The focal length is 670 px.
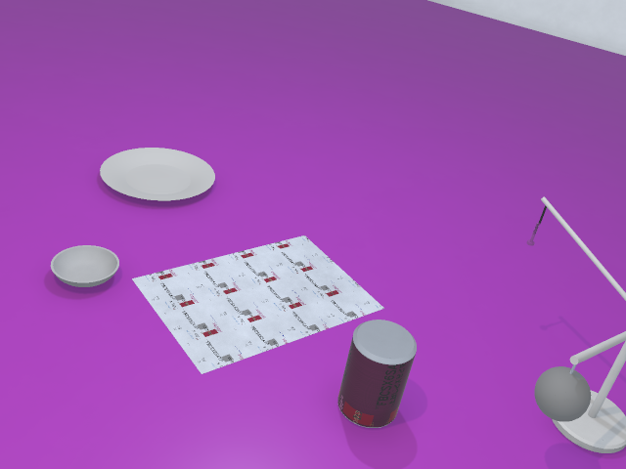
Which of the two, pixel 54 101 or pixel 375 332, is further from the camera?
pixel 54 101

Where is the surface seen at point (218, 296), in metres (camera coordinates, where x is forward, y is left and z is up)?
(0.955, 0.132, -0.087)

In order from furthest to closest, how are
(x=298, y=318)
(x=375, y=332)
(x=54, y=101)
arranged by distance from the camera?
(x=54, y=101)
(x=298, y=318)
(x=375, y=332)

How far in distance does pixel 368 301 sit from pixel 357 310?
3.0cm

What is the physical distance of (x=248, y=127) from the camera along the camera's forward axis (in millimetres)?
1453

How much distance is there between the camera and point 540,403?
27.20 inches

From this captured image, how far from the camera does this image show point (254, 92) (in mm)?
1630

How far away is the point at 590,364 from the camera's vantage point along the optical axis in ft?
3.11

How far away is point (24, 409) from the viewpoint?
74.4 centimetres

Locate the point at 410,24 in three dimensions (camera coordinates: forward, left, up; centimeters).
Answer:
(242.5, -35.2, 75.9)

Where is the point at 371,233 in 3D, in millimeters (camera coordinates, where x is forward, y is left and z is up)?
(1163, -101, 3)

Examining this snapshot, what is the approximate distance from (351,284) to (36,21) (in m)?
1.28

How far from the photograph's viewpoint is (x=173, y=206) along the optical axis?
3.735ft

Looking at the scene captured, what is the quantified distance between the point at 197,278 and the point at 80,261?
0.16 meters

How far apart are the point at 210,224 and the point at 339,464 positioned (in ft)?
1.63

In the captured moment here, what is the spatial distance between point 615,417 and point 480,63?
1.54 metres

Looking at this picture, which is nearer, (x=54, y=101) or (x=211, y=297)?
(x=211, y=297)

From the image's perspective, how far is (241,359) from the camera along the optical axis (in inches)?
33.73

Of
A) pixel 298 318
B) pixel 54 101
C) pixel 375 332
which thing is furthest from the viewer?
pixel 54 101

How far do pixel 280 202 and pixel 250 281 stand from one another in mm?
246

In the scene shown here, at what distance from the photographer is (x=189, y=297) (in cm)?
94.4

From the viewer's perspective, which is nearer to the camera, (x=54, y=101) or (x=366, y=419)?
(x=366, y=419)

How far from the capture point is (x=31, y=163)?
1.19m
